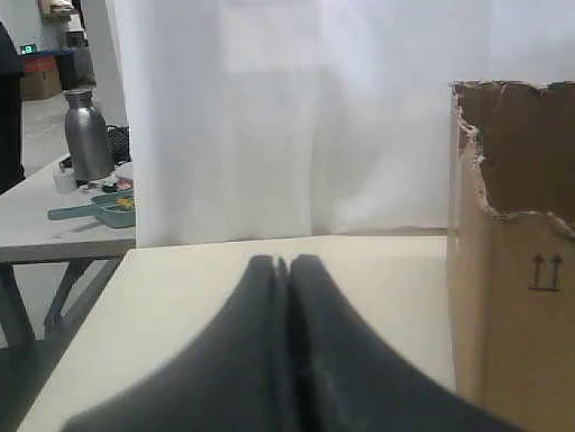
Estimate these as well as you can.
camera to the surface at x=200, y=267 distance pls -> 628 mm.
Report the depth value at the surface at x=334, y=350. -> 80 mm.
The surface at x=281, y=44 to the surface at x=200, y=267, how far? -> 261 mm.
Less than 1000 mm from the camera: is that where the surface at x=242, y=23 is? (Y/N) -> Y.
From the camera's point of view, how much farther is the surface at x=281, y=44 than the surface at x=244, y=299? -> 483 mm.
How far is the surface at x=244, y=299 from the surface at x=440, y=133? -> 566 mm.
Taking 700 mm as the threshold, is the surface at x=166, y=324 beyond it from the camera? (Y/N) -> N.
